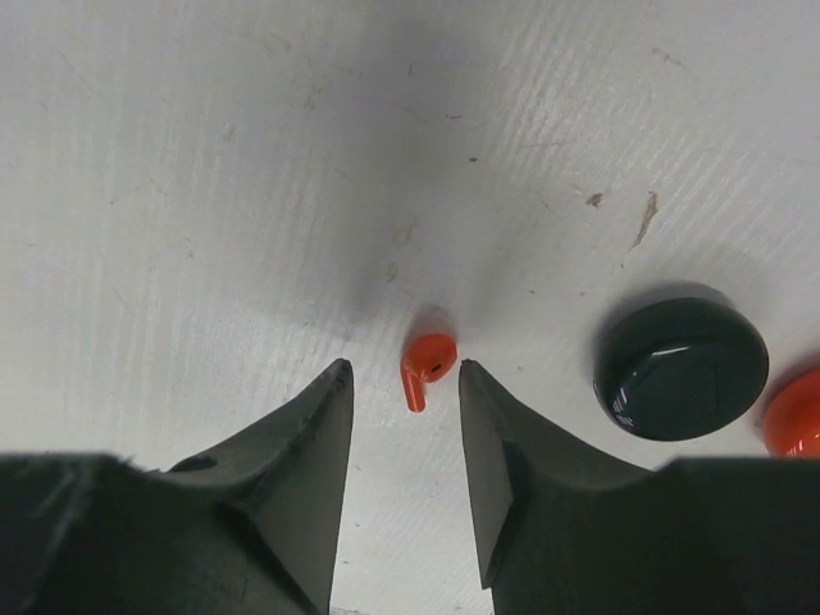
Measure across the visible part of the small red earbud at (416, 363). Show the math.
Physical size ≈ 1.3 cm
Edge pixels: (403, 355), (438, 378)
Size in the image = √((438 - 403)² + (378 - 355)²) = 42 px
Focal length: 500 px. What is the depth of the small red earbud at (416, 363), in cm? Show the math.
Distance = focal length × physical size / size in the image = 500 × 1.3 / 42 = 15.5 cm
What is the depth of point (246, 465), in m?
0.072
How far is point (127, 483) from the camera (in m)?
0.036
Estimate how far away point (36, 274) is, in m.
0.150
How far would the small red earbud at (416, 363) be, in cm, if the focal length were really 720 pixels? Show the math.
Distance = focal length × physical size / size in the image = 720 × 1.3 / 42 = 22.3 cm
